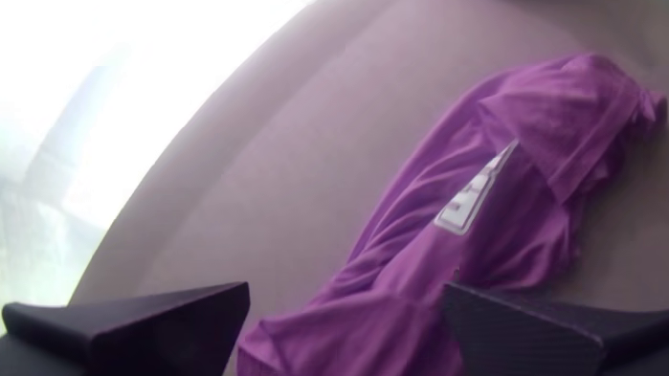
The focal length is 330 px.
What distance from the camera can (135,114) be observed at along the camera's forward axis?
479 mm

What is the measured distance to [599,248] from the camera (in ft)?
0.82

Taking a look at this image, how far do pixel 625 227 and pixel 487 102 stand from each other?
0.20 metres

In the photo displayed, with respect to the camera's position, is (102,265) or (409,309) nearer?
(409,309)

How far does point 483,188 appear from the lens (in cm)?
26.1

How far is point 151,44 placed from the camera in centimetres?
43.8

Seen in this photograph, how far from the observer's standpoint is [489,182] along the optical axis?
0.26 m

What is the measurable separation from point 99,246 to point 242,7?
0.47 metres

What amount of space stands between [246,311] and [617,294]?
341 millimetres

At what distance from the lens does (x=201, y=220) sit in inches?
14.55

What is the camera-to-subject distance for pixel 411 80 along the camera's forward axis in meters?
0.38

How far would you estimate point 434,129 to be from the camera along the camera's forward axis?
12.82 inches

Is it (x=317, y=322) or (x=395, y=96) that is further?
(x=395, y=96)

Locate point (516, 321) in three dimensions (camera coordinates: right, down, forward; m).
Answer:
(0.042, 0.030, 0.063)

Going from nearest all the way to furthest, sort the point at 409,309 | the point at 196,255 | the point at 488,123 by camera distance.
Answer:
1. the point at 409,309
2. the point at 488,123
3. the point at 196,255

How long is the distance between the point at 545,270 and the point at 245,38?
0.52 m

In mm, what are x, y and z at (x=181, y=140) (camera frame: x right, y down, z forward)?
(-217, -70, 431)

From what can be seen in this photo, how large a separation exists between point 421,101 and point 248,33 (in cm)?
31.9

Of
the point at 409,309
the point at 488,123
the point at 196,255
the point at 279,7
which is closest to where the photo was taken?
the point at 409,309

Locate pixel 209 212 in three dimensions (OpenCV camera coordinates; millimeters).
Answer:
(-149, 28, 371)

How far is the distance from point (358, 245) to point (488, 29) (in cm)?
34.4

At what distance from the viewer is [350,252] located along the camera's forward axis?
0.31 m

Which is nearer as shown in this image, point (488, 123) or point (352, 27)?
point (488, 123)
